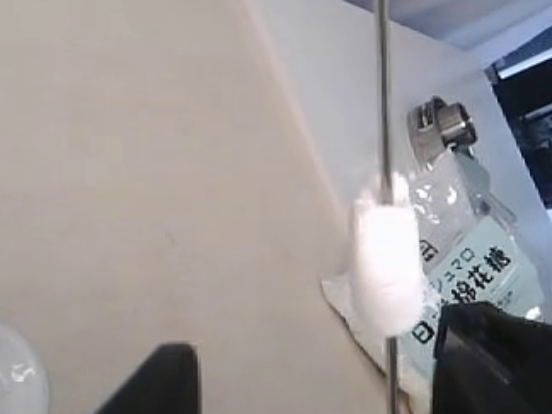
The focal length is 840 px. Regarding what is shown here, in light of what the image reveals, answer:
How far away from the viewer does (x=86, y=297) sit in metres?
0.499

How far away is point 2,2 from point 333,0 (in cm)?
73.0

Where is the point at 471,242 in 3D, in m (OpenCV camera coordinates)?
(0.199, 0.036, 0.849)

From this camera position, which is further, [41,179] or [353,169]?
[353,169]

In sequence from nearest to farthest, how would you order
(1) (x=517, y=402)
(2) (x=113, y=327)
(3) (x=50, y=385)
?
(1) (x=517, y=402)
(3) (x=50, y=385)
(2) (x=113, y=327)

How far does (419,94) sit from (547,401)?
50.80 inches

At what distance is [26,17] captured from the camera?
567mm

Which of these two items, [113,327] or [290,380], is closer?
[113,327]

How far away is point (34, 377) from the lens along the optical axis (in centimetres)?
42.7

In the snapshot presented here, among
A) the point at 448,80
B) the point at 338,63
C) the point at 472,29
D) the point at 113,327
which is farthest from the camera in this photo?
the point at 472,29

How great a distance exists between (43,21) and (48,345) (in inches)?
9.45

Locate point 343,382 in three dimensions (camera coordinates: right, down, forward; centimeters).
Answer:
(5.9, 15.3, 73.6)

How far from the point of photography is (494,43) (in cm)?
214.2

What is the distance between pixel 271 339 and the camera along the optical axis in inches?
26.04

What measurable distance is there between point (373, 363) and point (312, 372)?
130mm

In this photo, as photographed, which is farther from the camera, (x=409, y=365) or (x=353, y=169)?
(x=353, y=169)

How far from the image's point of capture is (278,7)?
0.985 meters

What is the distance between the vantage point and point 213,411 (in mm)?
557

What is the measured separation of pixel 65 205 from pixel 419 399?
0.439 m

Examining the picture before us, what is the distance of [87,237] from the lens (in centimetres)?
52.3

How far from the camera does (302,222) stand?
805 millimetres

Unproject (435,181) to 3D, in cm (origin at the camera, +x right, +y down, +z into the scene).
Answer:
(16.7, -2.7, 87.1)

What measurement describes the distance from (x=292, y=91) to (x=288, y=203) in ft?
0.551
